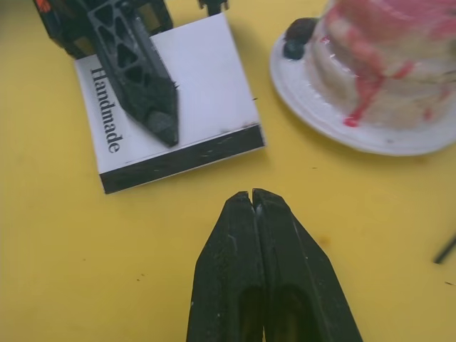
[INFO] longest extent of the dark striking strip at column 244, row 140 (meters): 0.079
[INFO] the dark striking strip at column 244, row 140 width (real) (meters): 0.010
